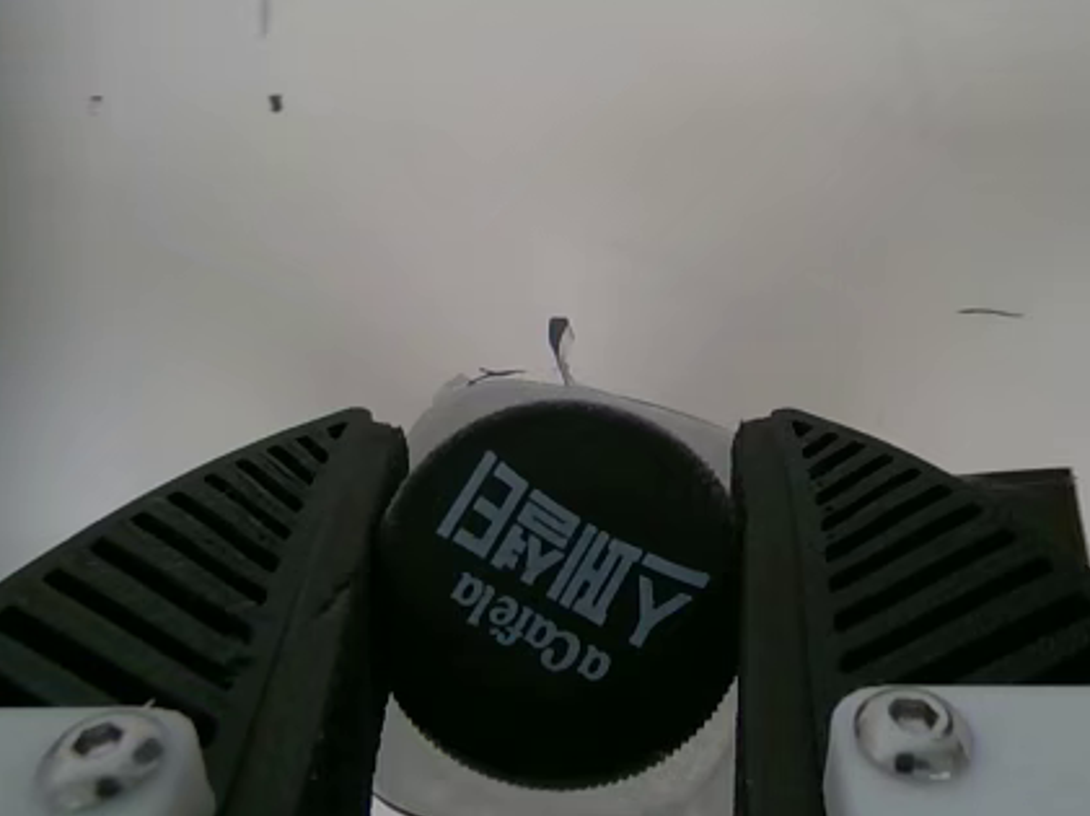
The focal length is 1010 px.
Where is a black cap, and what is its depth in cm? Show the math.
Location: (563, 540)
Edges: (557, 402), (557, 786)
Span in the image = 786 - 402 = 384 px
Actual span ≈ 3.9 cm
Distance = focal length * actual span / span in the image = 1010 * 3.9 / 384 = 10.3 cm
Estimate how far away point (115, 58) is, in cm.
34.2
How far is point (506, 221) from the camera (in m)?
0.346
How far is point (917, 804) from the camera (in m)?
0.063
